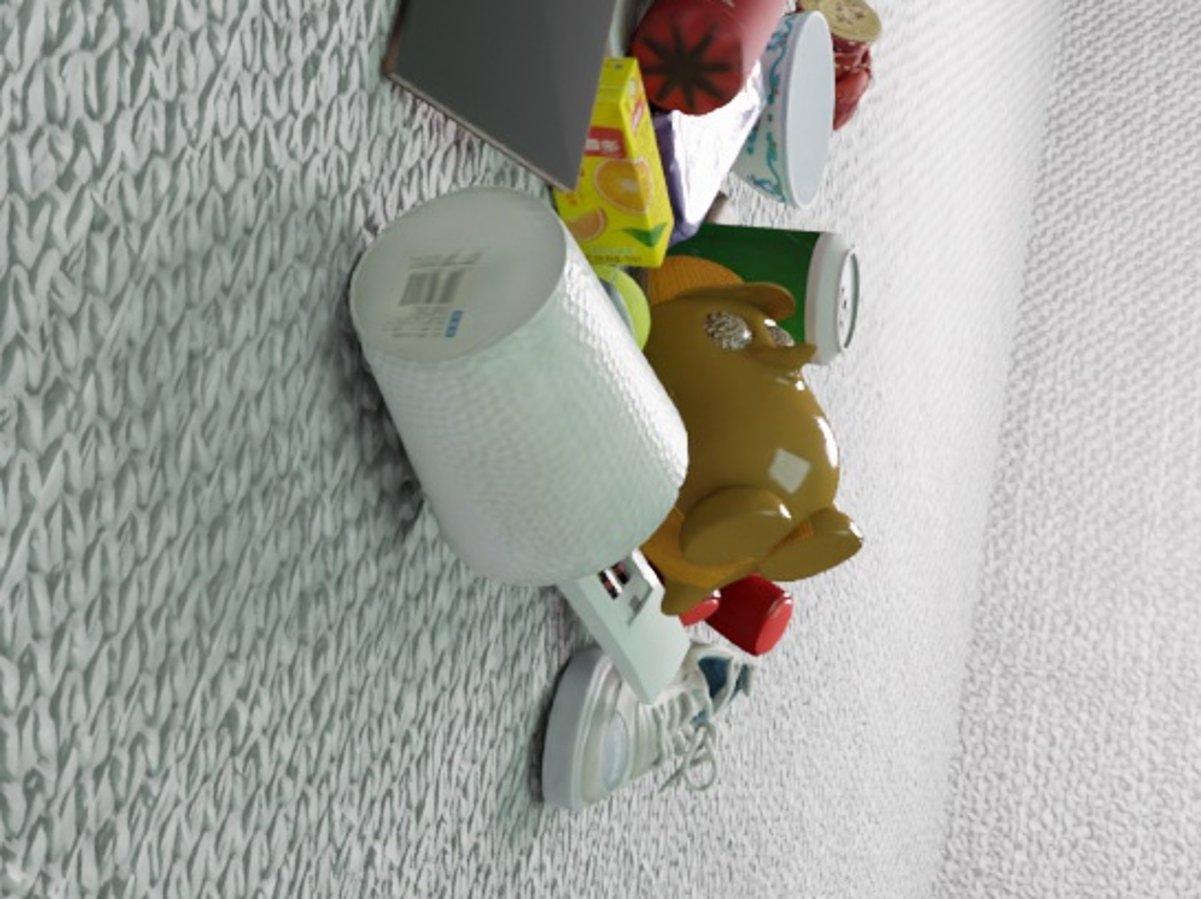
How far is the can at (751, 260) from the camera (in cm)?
133.5
